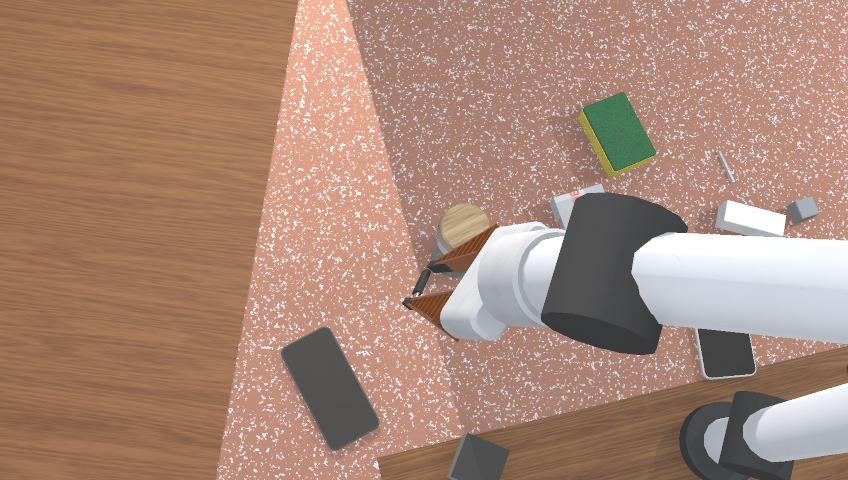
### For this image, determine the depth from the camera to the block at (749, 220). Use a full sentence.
The block at (749, 220) sits 1.27 m from the camera.

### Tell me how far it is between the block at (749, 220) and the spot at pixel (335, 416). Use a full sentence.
From the block at (749, 220) to the spot at pixel (335, 416) it is 0.62 m.

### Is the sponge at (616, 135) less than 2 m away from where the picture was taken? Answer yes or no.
Yes

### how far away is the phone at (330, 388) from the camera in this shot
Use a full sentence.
The phone at (330, 388) appears at a camera distance of 1.20 m.

